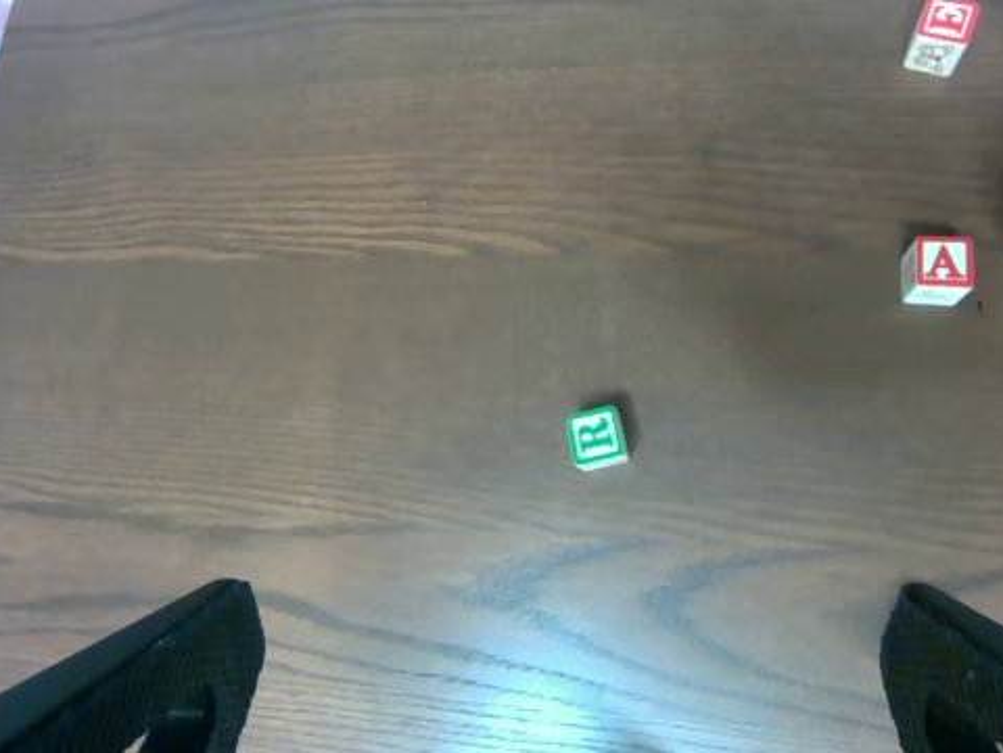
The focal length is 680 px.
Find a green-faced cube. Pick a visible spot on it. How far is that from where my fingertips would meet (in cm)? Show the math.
Where the fingertips would meet: pixel (558, 617), depth ≈ 9.5 cm
Green-faced cube: pixel (598, 448), depth ≈ 38.6 cm
Ahead = object depth - fingertip depth = 38.6 - 9.5 = 29.1 cm
Right of the fingertips ≈ 2.0 cm
Down from the fingertips ≈ 0.7 cm
Distance = √(ahead² + right² + down²) = √(29.1² + 2.0² + 0.7²) = 29.2 cm
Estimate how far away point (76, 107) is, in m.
0.557
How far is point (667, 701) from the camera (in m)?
0.378
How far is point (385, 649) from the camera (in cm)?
41.3
